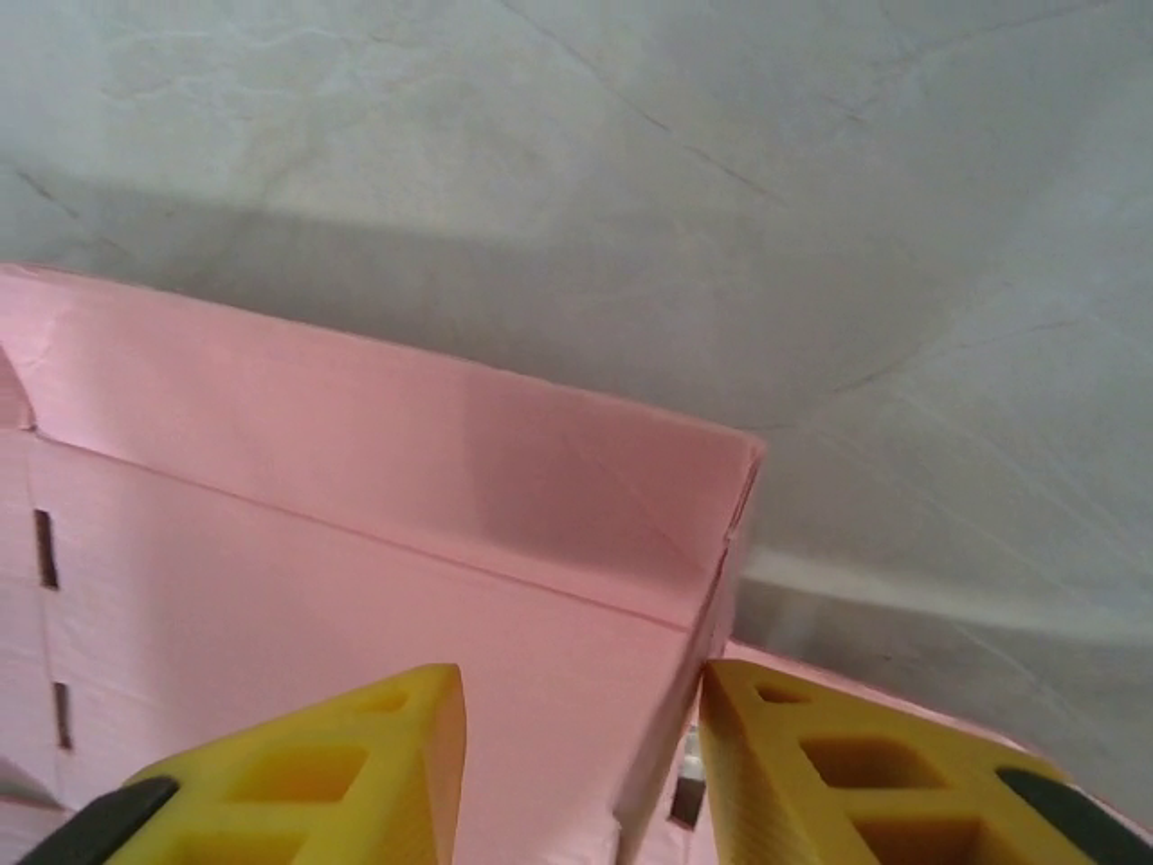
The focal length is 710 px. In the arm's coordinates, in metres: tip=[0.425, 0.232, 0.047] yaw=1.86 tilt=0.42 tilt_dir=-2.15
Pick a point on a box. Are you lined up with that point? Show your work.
Box: at (363, 543)
Where the gripper would land: (628, 613)
Error right in the picture: about -0.052 m
Error up in the picture: about 0.009 m
Picture right, in the arm's axes = (cos(yaw), sin(yaw)) = (cos(1.86), sin(1.86)) = (-0.285, 0.958)
Picture up, in the arm's axes = (-sin(yaw), cos(yaw)) = (-0.958, -0.285)
Move = error right * picture right + error up * picture up = -0.052 * (-0.285, 0.958) + 0.009 * (-0.958, -0.285) = (0.006, -0.052) m
New position = tip + move = (0.425, 0.232) + (0.006, -0.052) = (0.431, 0.180) m
Length of the move = sqrt(0.006^2 + (-0.052)^2) = 0.052 m
Lined up (within 0.02 m)? 0.052 >= 0.02, so no
